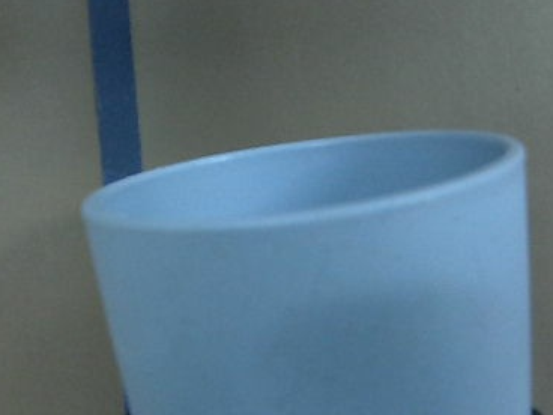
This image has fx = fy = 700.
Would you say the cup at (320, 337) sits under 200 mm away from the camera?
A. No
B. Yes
B. Yes
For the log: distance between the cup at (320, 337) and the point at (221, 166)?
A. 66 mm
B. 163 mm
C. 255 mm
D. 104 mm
A. 66 mm
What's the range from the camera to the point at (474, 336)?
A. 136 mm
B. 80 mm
A. 136 mm
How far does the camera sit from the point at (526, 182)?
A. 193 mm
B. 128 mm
A. 193 mm
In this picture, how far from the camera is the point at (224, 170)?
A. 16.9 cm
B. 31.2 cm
A. 16.9 cm
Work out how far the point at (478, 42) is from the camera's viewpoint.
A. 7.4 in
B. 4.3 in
A. 7.4 in
